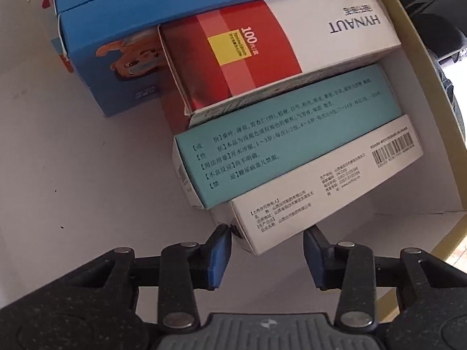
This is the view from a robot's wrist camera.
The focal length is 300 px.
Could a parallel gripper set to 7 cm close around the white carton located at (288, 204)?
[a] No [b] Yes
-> b
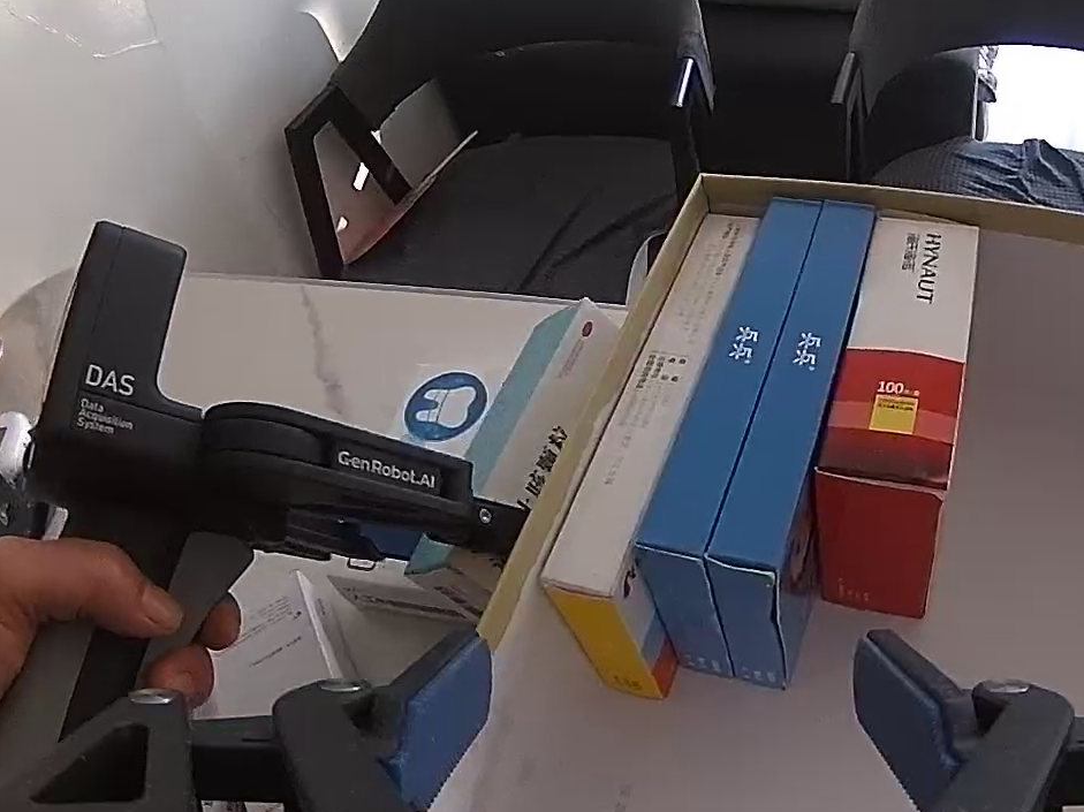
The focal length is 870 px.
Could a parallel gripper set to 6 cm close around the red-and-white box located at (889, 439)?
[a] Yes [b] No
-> a
